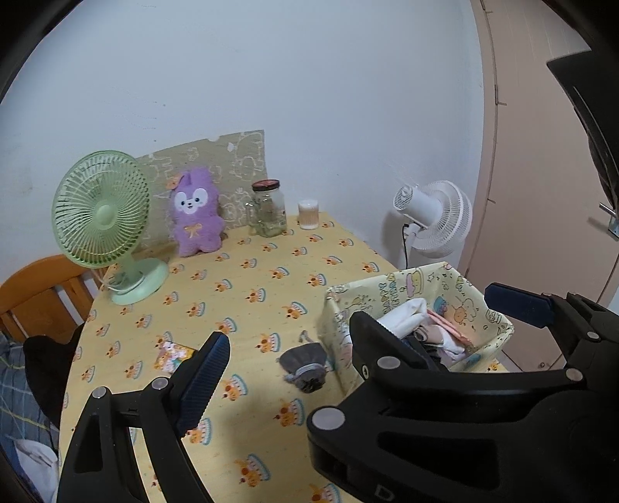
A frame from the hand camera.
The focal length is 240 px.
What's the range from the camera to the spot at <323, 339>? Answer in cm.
Maybe 33.7 cm.
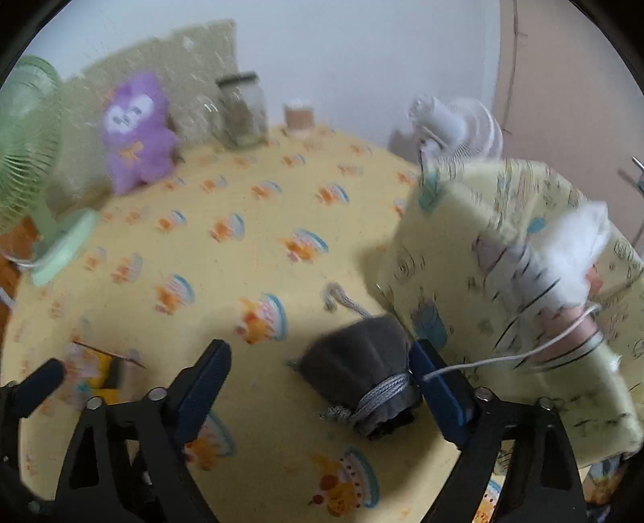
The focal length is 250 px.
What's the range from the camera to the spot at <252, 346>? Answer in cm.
Maybe 14.9 cm.
